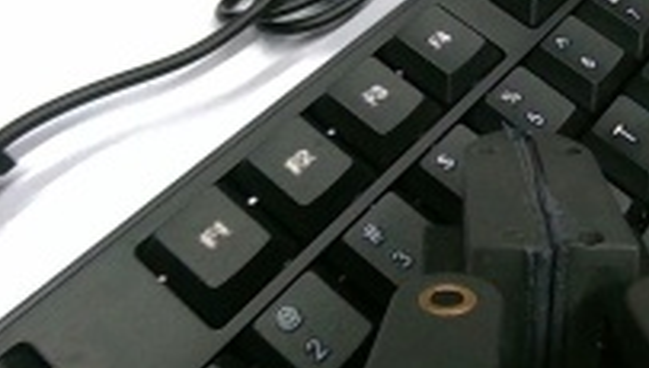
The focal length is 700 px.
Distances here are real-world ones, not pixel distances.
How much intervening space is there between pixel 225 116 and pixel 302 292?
0.055 m

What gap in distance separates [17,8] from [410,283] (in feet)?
0.436

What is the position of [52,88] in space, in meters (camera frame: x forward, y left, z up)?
(0.158, 0.056, 0.021)

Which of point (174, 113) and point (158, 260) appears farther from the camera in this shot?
point (174, 113)

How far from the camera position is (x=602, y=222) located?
0.253 ft

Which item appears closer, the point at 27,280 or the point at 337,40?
the point at 27,280

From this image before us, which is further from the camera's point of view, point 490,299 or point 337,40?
point 337,40

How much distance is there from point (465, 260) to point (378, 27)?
72 mm

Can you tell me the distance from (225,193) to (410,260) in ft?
0.107

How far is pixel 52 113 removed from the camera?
0.145 meters

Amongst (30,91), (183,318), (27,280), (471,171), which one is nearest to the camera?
(471,171)

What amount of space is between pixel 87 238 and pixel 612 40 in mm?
112

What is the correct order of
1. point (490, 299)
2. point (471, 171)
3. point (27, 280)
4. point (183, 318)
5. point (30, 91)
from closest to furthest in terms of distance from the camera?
point (490, 299) < point (471, 171) < point (183, 318) < point (27, 280) < point (30, 91)

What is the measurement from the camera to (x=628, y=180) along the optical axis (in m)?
0.123

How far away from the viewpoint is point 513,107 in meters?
0.127

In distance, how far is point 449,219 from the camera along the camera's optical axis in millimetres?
119

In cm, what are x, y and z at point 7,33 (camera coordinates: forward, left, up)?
(16.6, 6.8, 3.3)

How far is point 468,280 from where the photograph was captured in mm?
72

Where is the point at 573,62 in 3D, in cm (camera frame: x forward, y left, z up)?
(13.2, -5.0, 2.4)

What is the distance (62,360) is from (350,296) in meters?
0.042

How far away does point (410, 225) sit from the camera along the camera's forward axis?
0.380ft

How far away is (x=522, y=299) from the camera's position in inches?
3.01

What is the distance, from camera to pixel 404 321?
6.7 cm
